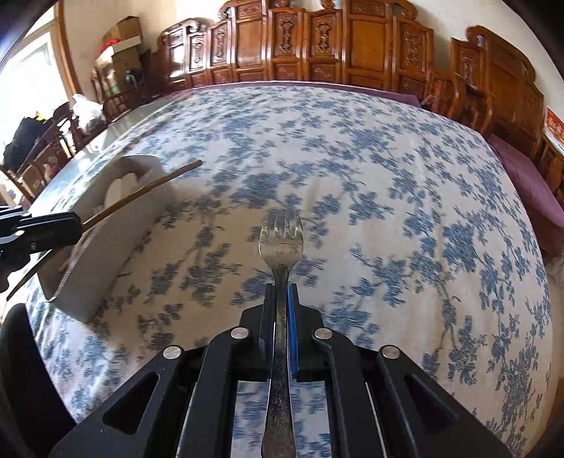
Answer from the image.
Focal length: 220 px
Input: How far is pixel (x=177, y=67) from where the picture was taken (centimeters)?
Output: 119.5 cm
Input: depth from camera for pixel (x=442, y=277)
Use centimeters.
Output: 15.2 cm
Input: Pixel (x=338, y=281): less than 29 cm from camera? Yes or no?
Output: yes
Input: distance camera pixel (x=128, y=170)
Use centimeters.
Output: 25.3 cm
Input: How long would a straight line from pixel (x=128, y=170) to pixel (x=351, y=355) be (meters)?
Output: 0.343 m
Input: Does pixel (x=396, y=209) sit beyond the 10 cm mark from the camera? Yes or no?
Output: yes
